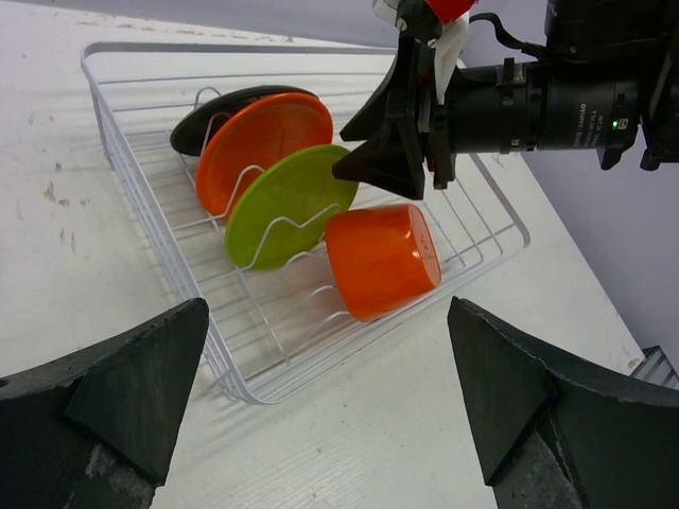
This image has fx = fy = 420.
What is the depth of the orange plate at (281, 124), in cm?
37.3
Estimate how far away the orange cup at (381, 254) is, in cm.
38.0
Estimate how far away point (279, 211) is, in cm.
36.2
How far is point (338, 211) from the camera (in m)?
0.421
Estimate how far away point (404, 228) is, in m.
0.358
